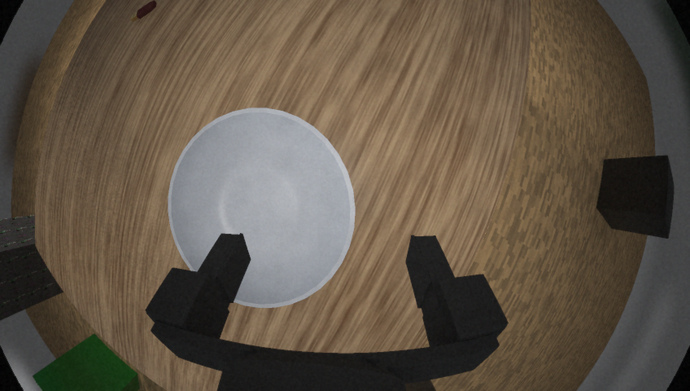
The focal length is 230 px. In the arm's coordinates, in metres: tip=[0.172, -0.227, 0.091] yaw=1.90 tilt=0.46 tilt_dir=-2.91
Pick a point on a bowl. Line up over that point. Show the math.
Bowl: pixel (264, 201)
Going straight down, the gripper lands at: (327, 234)
Offset right in the picture ≈ -0.047 m
Offset up in the picture ≈ 0.021 m
Picture right, in the arm's axes = (cos(yaw), sin(yaw)) = (cos(1.90), sin(1.90)) = (-0.323, 0.946)
Picture up, in the arm's axes = (-sin(yaw), cos(yaw)) = (-0.946, -0.323)
Move = offset right × picture right + offset up × picture up = -0.047 × (-0.323, 0.946) + 0.021 × (-0.946, -0.323) = (-0.005, -0.051) m
Target = tip + move = (0.172, -0.227) + (-0.005, -0.051) = (0.167, -0.278) m
Distance to move = √((-0.005)² + (-0.051)²) = 0.051 m
Already lined up (within 0.02 m)? 0.051 ≥ 0.02, so no
